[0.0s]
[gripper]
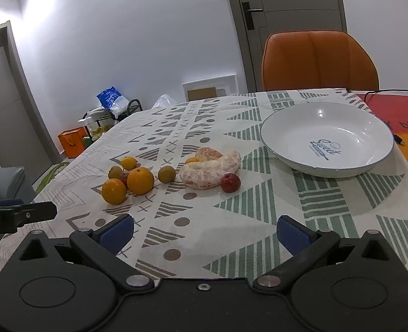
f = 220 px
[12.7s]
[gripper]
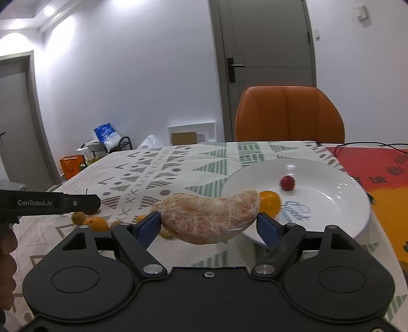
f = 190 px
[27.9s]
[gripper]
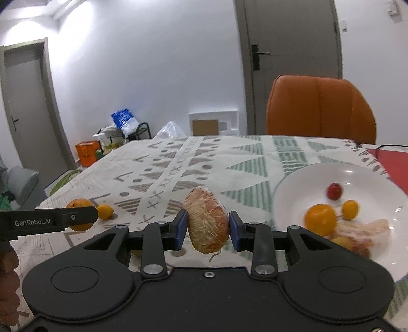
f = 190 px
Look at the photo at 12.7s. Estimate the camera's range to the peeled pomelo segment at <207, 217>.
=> Relative to the camera, the peeled pomelo segment at <207, 217> sits at a depth of 5 inches.
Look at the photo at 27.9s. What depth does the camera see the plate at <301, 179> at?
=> In camera coordinates, the plate at <301, 179> has a depth of 9 inches.
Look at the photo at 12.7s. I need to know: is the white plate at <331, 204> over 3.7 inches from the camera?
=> yes
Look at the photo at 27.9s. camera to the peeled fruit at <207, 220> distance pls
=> The photo places the peeled fruit at <207, 220> at a depth of 5 inches.
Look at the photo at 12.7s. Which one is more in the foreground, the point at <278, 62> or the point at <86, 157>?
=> Looking at the point at <278, 62> and the point at <86, 157>, the camera sits closer to the point at <278, 62>.
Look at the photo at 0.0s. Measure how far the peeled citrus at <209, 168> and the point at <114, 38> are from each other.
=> The vector from the peeled citrus at <209, 168> to the point at <114, 38> has a length of 78 inches.
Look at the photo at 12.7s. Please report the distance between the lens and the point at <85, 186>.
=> In camera coordinates, the point at <85, 186> has a depth of 15 inches.
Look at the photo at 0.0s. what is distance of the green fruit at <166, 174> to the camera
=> Looking through the camera, the green fruit at <166, 174> is about 13 inches away.
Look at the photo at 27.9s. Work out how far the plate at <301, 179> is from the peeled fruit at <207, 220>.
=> The real-world distance between the plate at <301, 179> and the peeled fruit at <207, 220> is approximately 7 inches.
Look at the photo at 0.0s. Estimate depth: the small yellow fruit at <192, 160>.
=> The small yellow fruit at <192, 160> sits 13 inches from the camera.
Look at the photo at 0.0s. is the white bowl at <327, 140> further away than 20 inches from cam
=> no
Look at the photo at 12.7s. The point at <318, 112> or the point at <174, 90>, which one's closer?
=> Depth-wise, of the point at <174, 90> and the point at <318, 112>, the nearer is the point at <318, 112>.
